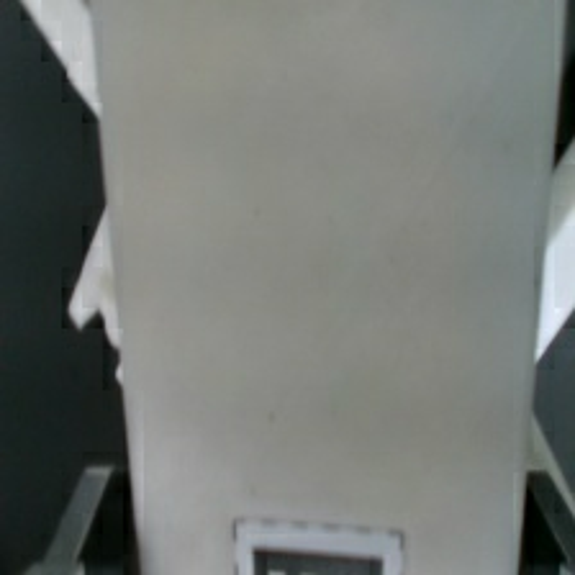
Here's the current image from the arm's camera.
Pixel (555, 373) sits 208 millimetres from the camera.
